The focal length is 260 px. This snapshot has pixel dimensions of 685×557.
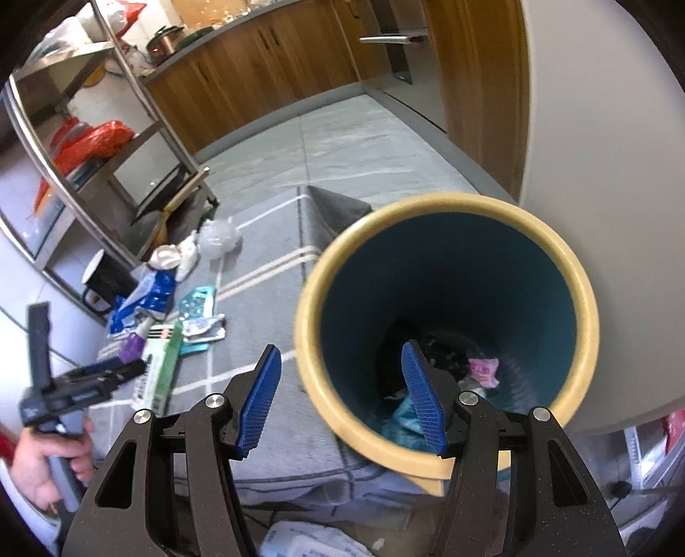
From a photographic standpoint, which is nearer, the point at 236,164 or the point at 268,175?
the point at 268,175

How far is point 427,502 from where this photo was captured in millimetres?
274

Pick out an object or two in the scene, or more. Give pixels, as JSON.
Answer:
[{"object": "grey countertop", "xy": [223, 31]}, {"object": "pot", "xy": [165, 43]}]

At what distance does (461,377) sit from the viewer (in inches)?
12.76

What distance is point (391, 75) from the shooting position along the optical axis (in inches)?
30.66

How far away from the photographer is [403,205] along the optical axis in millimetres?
265

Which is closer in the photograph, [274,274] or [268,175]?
[274,274]

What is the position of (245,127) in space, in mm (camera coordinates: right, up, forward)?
(-629, 997, 1396)

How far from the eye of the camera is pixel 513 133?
0.335m

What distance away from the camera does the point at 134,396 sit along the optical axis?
0.245 m

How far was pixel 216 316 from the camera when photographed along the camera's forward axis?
11.47 inches

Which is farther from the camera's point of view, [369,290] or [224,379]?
[369,290]

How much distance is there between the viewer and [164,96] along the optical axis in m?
1.049

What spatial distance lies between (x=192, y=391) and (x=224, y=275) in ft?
0.548

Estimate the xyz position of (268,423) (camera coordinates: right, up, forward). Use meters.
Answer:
(-0.068, -0.126, 0.207)

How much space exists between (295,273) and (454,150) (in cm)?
61.2

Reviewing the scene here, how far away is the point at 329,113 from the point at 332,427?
1.540 m

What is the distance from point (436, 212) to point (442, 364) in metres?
0.209
